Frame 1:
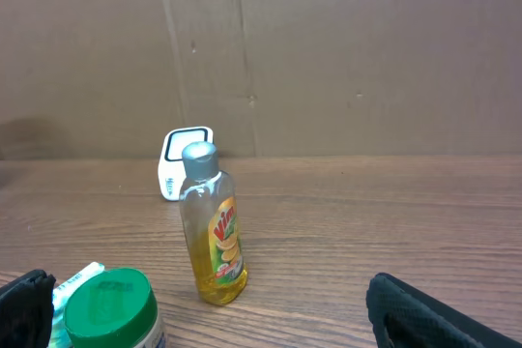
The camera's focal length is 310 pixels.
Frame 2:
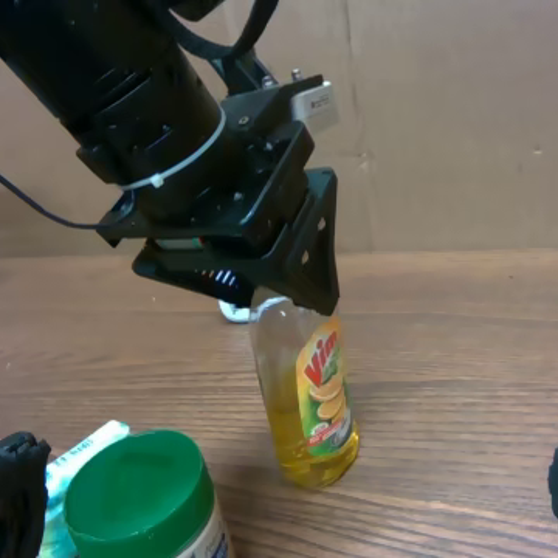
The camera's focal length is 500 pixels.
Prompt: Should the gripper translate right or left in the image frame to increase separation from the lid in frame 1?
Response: right

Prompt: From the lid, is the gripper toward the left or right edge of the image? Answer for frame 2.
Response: right

